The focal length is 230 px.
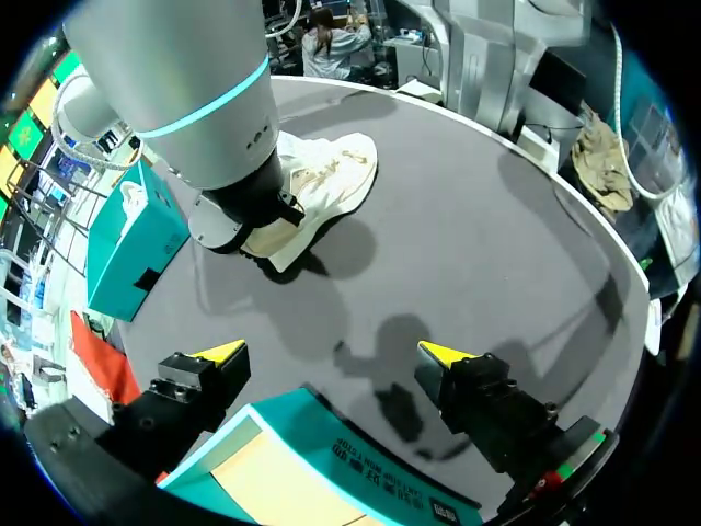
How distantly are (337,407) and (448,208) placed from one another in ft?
1.127

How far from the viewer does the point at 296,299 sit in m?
0.336

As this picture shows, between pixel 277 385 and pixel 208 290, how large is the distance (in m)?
0.212

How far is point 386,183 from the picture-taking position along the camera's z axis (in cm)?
38.8

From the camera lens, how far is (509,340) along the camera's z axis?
0.253 meters

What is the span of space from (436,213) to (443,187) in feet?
0.192

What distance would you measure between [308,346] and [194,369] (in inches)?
10.32

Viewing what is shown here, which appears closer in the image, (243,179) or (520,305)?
(243,179)

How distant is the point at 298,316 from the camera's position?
326mm

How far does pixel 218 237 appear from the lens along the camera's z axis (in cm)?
20.1

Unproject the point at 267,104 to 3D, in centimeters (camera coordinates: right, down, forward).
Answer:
(-4.8, -10.1, 11.8)

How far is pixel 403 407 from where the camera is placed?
0.826ft

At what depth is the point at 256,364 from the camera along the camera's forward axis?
1.008ft

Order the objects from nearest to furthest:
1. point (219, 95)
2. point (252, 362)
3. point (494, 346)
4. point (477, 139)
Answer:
point (219, 95), point (494, 346), point (252, 362), point (477, 139)

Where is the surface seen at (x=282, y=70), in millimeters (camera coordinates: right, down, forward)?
(-728, -2278, 1980)

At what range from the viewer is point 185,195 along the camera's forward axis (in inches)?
19.71

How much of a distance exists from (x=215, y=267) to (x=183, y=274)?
3.71 inches

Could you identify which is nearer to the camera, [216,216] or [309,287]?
[216,216]

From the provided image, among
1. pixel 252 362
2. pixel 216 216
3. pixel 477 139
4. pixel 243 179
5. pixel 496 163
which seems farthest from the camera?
pixel 477 139

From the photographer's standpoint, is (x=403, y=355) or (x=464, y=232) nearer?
(x=403, y=355)

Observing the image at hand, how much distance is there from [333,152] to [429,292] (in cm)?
24.3

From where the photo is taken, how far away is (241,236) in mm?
215

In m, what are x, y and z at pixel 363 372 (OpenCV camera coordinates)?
(0.026, 0.144, 0.280)
